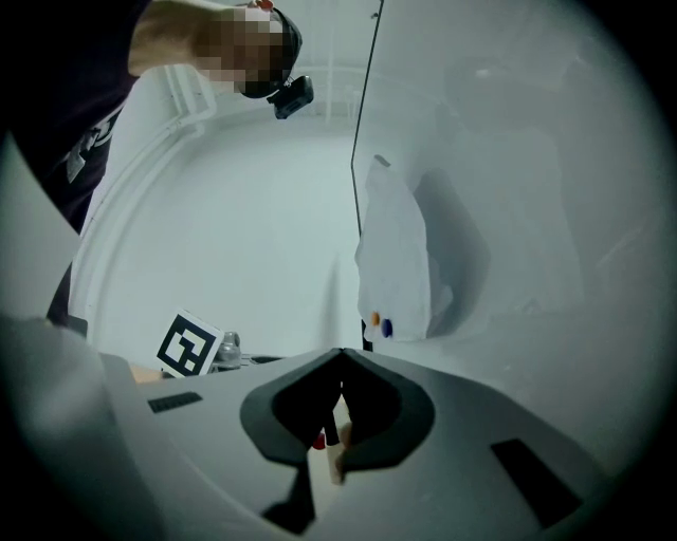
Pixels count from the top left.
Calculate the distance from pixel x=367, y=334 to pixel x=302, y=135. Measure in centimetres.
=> about 186.3 cm
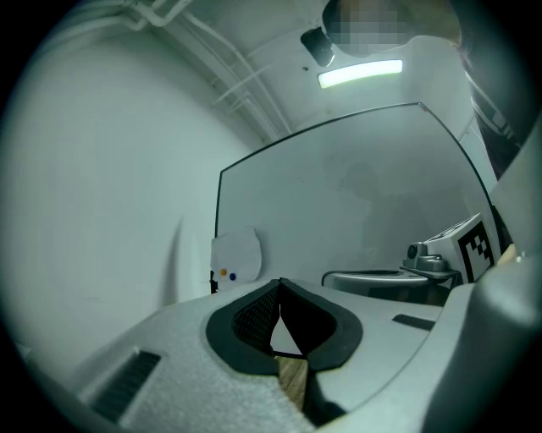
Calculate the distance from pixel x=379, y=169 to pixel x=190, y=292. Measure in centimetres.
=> about 115.7 cm
